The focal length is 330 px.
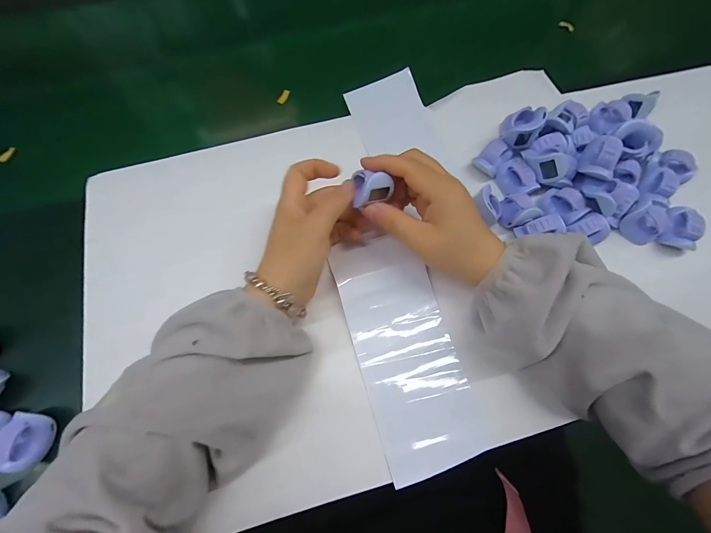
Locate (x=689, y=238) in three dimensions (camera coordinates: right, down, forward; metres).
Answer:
(0.308, -0.026, 0.301)

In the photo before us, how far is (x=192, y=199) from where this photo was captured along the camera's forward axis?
0.565 meters

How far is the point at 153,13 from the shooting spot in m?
1.157

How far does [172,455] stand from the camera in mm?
212

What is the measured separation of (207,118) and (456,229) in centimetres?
149.8

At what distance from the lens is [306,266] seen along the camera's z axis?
0.824 ft

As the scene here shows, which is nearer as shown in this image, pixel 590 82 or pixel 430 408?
pixel 430 408

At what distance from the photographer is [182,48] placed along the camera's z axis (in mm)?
1252

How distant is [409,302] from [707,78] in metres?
0.828

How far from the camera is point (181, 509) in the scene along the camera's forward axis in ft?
0.721

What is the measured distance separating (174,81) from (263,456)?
150.2 cm

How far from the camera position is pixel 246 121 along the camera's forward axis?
148.3 centimetres

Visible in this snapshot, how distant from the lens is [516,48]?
98.1 centimetres

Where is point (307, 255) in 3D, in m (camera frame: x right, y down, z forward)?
(-0.036, -0.008, 0.246)

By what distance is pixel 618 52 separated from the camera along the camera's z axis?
2.514ft

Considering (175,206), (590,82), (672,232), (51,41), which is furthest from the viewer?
(51,41)

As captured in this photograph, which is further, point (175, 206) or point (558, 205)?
point (175, 206)

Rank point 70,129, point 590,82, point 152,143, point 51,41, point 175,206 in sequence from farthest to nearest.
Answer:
1. point 152,143
2. point 70,129
3. point 51,41
4. point 590,82
5. point 175,206

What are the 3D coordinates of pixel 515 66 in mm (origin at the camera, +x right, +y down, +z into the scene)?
(490, -613, 1000)

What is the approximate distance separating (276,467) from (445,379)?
155 mm

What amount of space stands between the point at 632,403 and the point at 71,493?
360mm

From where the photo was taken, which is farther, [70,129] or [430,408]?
[70,129]

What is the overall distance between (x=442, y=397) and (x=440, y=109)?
31.9cm
